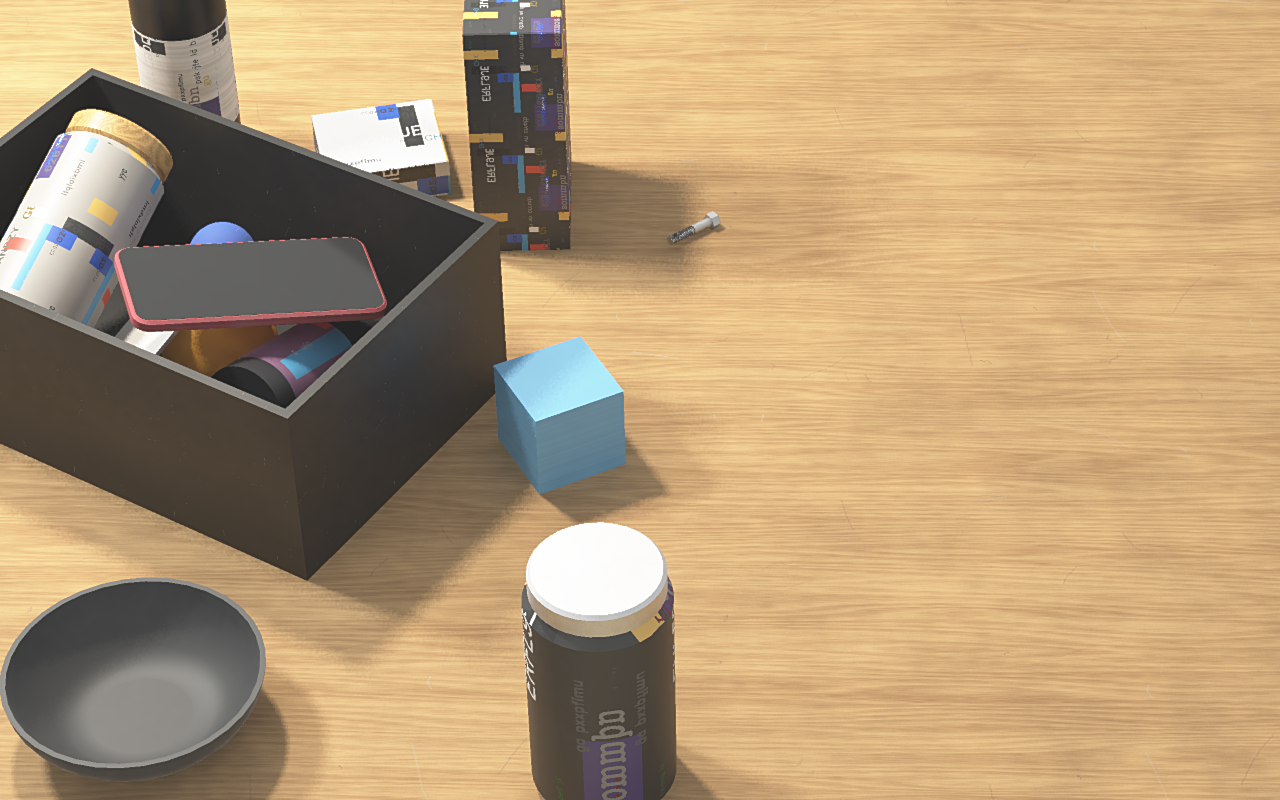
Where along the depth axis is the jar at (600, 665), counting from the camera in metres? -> 1.53 m
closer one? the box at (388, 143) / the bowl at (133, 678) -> The bowl
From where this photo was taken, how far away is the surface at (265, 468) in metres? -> 1.71 m
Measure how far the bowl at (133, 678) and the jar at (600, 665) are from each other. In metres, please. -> 0.30 m
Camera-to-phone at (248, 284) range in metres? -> 1.78 m
